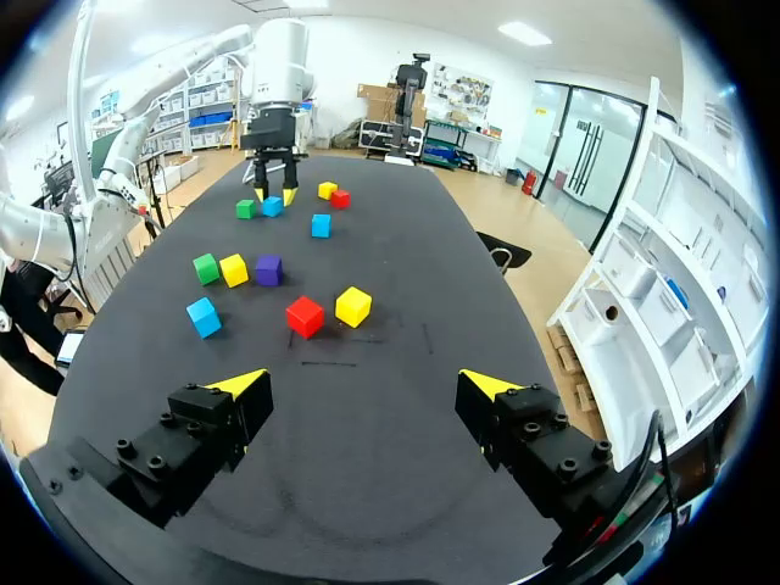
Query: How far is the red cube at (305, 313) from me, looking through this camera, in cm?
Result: It's 27.1 cm away.
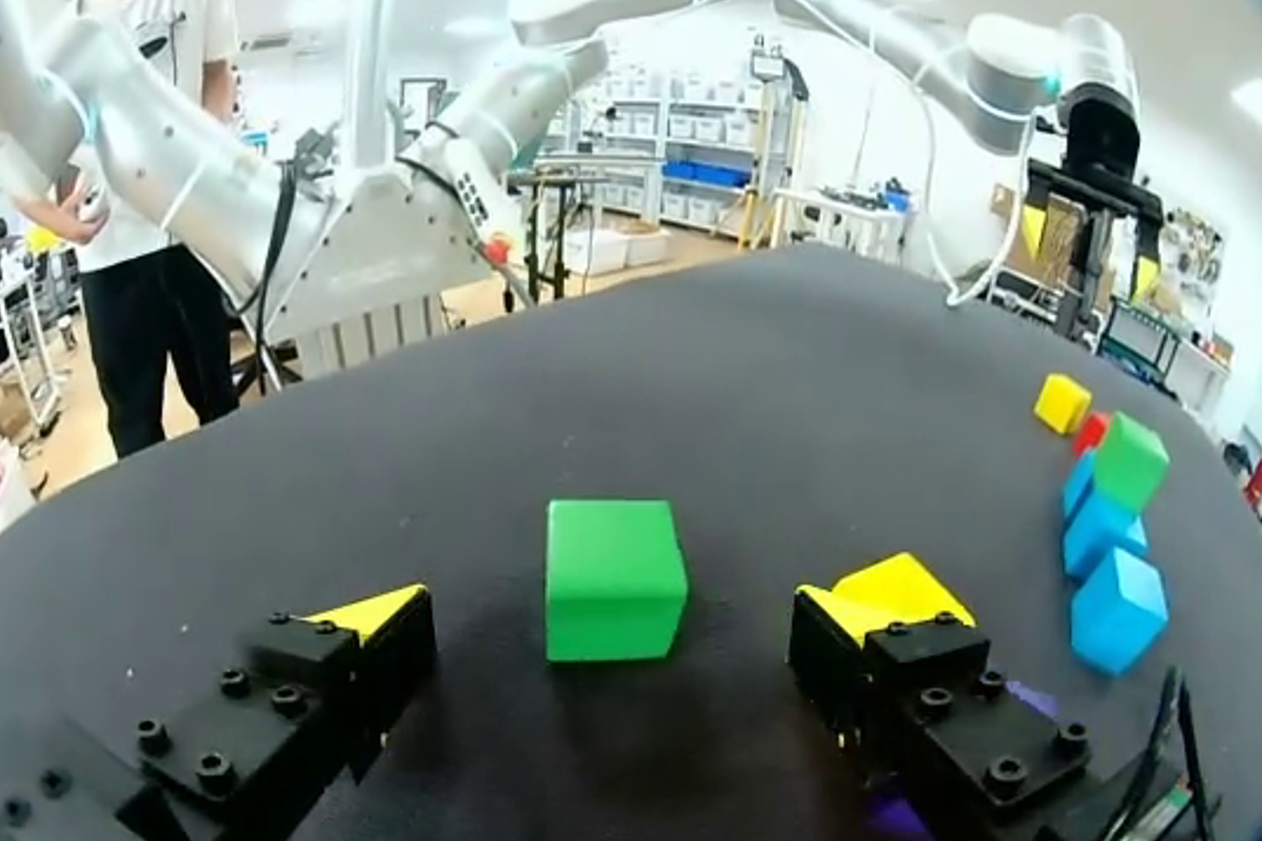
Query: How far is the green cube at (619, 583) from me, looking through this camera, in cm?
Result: It's 10.0 cm away.
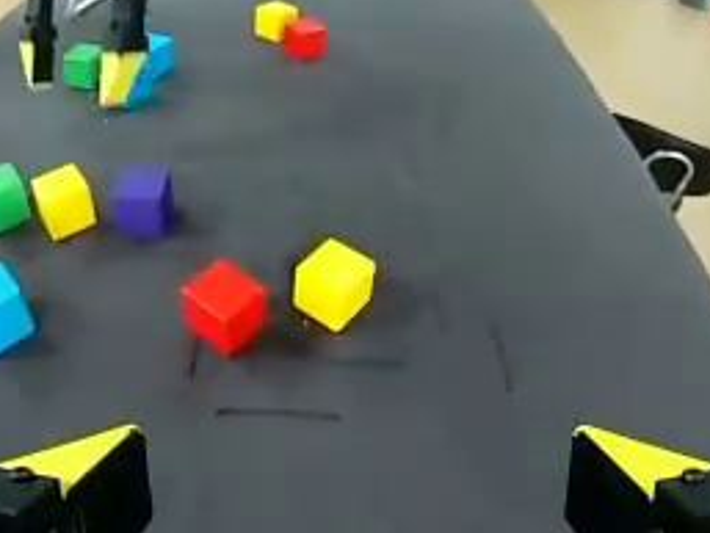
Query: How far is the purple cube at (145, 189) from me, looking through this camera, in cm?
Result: It's 32.2 cm away.
